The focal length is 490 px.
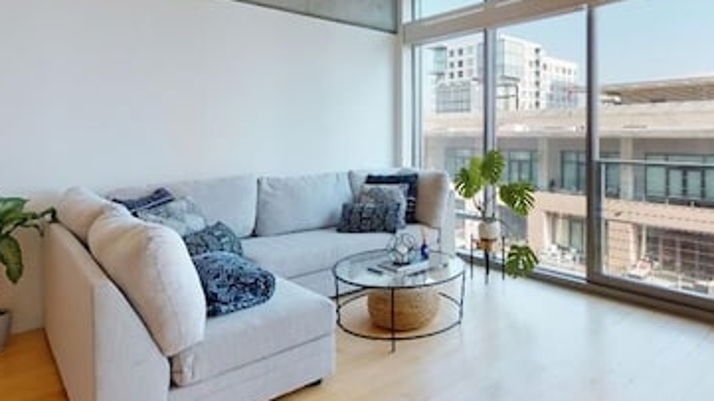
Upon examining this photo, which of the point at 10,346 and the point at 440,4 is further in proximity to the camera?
the point at 440,4

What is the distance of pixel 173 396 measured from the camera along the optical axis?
2.14m

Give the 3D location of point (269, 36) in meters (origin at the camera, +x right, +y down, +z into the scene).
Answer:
(-0.71, -1.44, 4.41)

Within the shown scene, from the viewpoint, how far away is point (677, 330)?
279 centimetres

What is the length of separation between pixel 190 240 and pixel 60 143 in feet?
4.05

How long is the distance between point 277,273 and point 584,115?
2.61 metres

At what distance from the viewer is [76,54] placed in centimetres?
363

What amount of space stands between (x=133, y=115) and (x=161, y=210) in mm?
841

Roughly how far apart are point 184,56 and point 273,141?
0.98 m

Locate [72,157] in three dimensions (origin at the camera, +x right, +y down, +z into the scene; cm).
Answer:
(-184, -31, 368)

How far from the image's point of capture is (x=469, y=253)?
4683mm

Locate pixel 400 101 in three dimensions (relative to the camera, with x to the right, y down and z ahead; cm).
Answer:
(52, -109, 530)

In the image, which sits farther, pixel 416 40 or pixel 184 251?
pixel 416 40

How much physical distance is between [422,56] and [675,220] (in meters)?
3.14

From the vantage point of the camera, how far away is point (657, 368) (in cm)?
237

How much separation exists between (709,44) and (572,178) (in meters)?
1.38

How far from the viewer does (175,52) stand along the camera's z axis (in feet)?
13.1

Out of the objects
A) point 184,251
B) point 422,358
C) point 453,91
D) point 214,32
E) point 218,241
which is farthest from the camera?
point 453,91

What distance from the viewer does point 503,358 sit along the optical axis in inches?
104

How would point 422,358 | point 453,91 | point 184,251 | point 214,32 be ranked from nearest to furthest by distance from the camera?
1. point 184,251
2. point 422,358
3. point 214,32
4. point 453,91

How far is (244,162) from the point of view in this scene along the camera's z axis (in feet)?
14.5

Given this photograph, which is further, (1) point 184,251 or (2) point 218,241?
(2) point 218,241

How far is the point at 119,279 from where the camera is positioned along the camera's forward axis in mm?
2121
